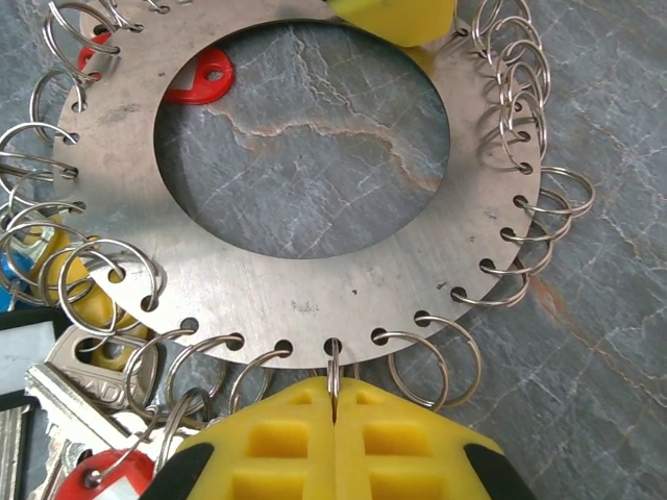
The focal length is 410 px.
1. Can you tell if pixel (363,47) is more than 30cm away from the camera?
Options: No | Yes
No
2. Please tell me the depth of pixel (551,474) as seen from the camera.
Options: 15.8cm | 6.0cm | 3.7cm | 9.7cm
9.7cm
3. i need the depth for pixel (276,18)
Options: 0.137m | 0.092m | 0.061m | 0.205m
0.137m
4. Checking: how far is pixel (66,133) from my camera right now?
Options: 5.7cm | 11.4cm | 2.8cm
11.4cm
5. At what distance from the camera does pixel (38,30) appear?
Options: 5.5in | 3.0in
5.5in
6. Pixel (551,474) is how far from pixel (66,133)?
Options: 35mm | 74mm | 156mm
156mm
